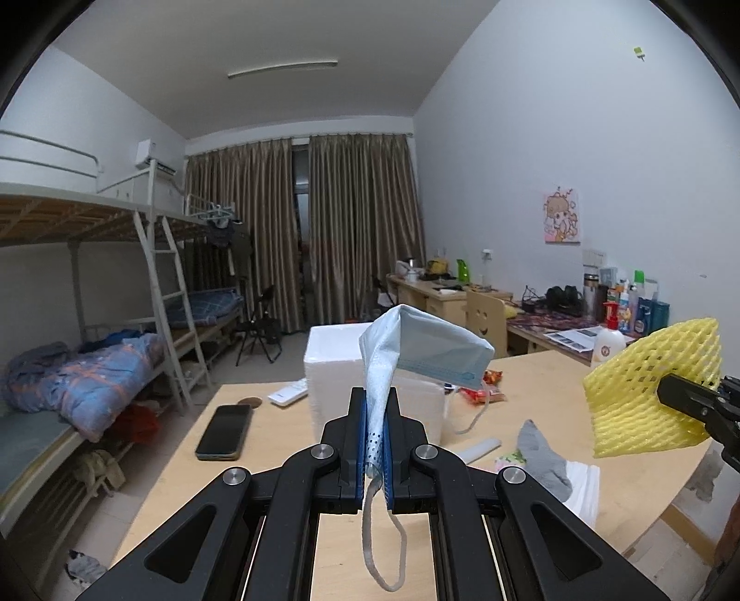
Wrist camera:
* **the black phone at <225, 432> depth value:** 0.41m.
* **the floral packet at <509, 460> camera depth:** 0.33m.
* **depth at the spot at <307, 290>:** 3.87m.
* **the grey sock at <541, 451> z distance from camera:** 0.32m.
